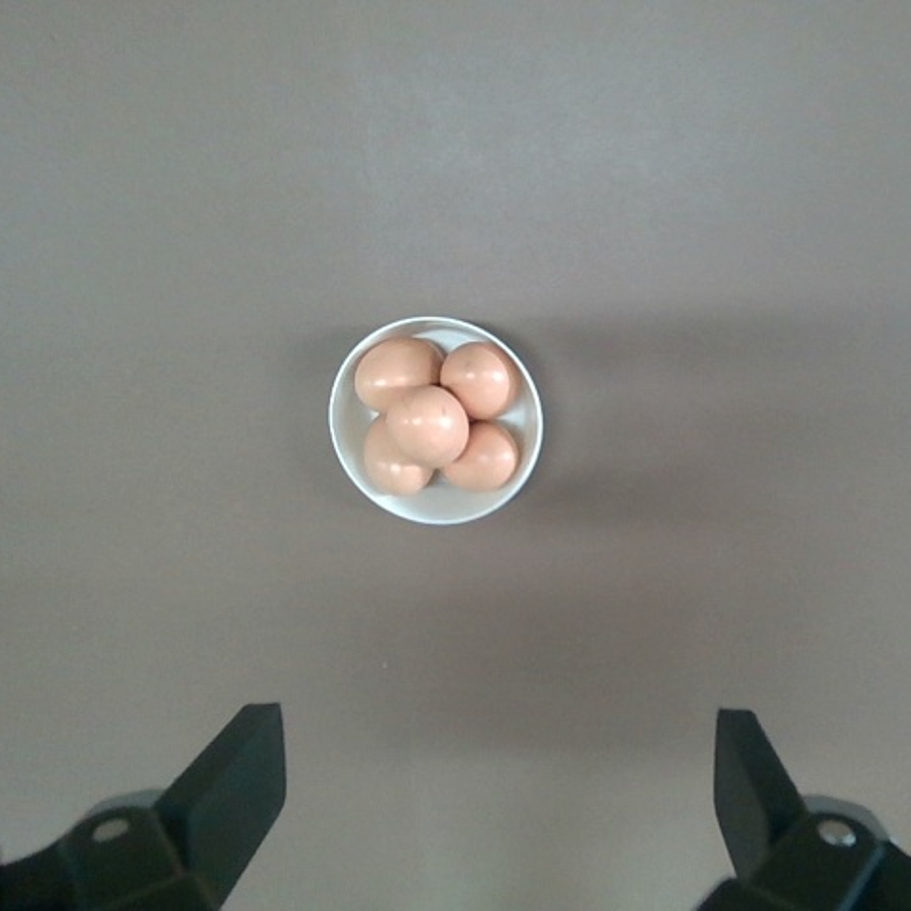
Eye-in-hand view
Q: In the camera view, is neither 'the gripper is right of the egg at (397, 365)' nor 'the egg at (397, 365) is left of the gripper' false? Format: JSON
A: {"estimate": "yes"}
Q: Is the gripper's right side, from the camera's view, the side facing the egg at (397, 365)? Format: JSON
A: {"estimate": "no"}
